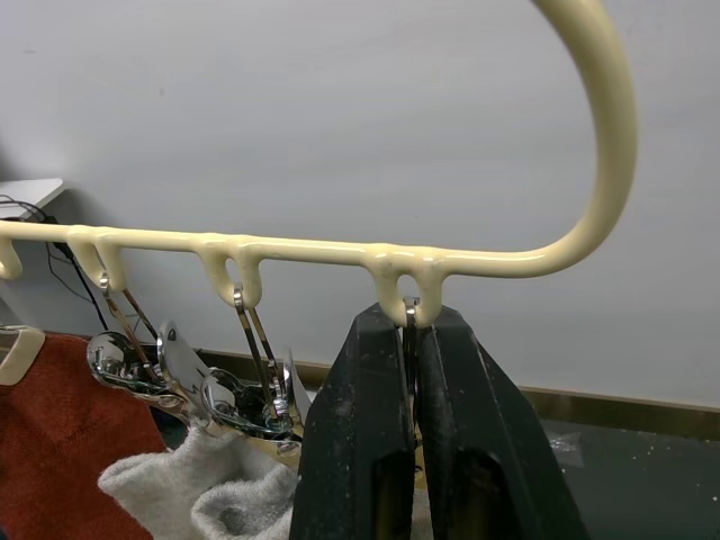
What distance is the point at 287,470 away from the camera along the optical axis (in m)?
0.12

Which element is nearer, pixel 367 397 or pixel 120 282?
pixel 367 397

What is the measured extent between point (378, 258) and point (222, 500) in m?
0.07

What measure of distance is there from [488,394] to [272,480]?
68 millimetres

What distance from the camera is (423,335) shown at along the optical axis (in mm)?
83

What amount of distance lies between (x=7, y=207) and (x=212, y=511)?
1048 mm

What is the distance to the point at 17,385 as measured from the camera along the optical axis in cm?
15.4

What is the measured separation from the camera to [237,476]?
11.3 centimetres

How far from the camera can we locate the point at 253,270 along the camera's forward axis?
0.09 meters

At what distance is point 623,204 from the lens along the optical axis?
70 millimetres

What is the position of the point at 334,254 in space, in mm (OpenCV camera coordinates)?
(-5, -2, 84)

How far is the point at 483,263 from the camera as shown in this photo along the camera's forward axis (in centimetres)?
7.7

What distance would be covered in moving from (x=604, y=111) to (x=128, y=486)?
13.7 cm

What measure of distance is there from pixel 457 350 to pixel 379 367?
14 mm

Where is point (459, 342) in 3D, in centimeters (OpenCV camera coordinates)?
(1.7, 1.4, 7.8)

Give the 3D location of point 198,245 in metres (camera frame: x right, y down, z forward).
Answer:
(-0.035, -0.004, 0.093)

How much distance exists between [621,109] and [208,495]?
11.9cm

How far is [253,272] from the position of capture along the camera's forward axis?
3.70 inches

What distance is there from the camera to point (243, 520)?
0.344ft

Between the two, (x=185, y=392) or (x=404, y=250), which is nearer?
(x=404, y=250)

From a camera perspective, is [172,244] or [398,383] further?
[172,244]
